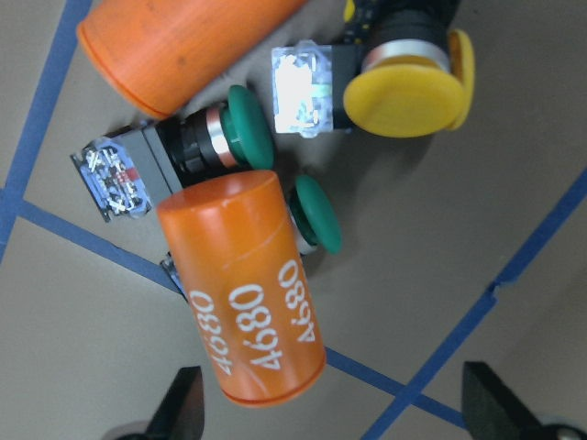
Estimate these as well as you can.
Operator: Distance of the spot at pixel (248, 92) from the lens? I need it in meters.
Robot: 0.172m
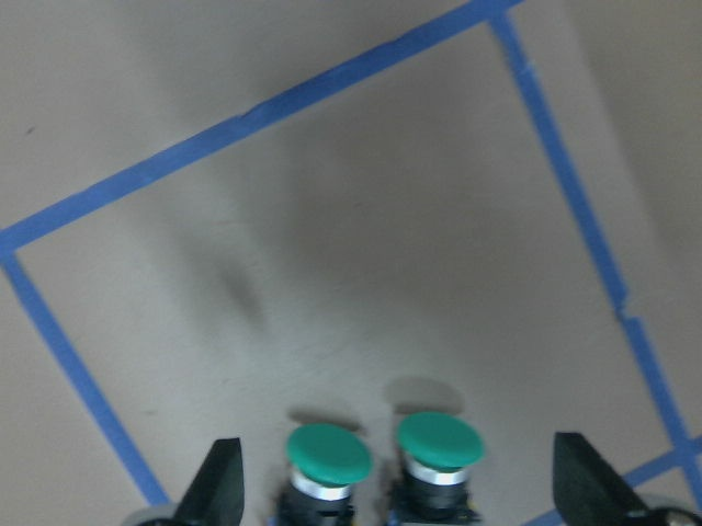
Operator: Distance of the spot at pixel (79, 261) from the lens? I need it in meters.
Robot: 0.225m
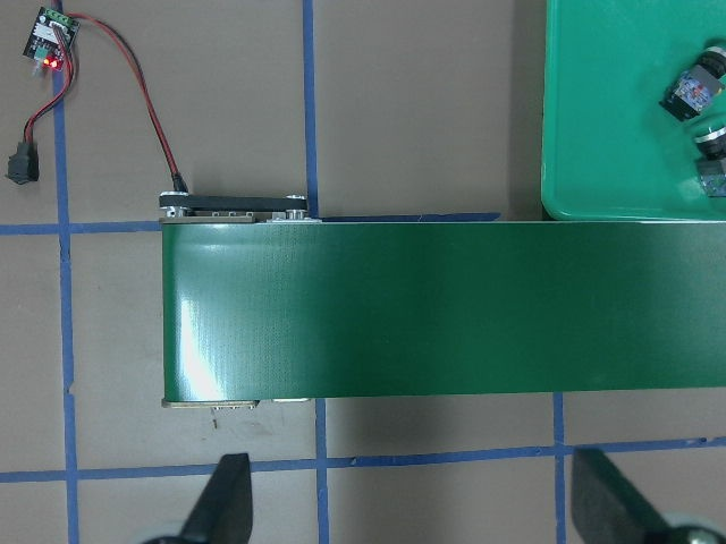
Operator: Distance of the spot at pixel (604, 20) from the lens? I need it in meters.
Robot: 0.533m
